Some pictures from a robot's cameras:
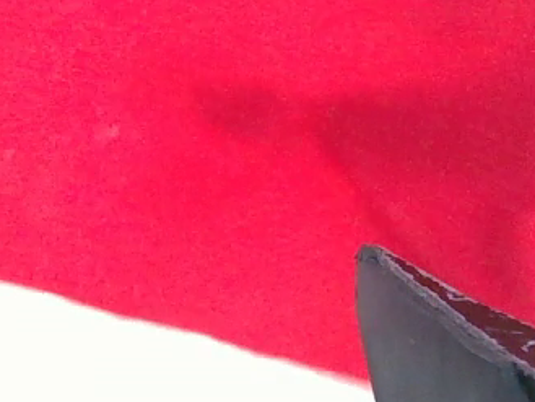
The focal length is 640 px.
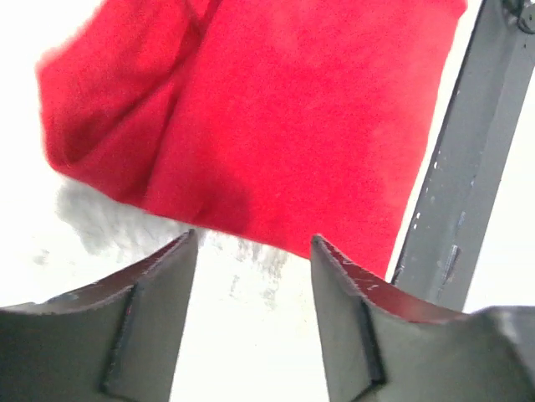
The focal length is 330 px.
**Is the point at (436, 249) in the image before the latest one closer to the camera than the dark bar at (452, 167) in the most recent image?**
Yes

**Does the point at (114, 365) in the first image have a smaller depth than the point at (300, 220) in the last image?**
No

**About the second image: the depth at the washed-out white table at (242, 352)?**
0.228 m

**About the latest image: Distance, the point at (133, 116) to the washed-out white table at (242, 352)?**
0.169 m

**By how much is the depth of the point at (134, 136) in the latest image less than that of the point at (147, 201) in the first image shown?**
0.086 m

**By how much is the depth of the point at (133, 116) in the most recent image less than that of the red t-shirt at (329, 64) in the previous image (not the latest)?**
0.062 m

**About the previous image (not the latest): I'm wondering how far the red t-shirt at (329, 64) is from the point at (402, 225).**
0.065 m

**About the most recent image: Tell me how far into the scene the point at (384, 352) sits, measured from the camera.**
0.057 m

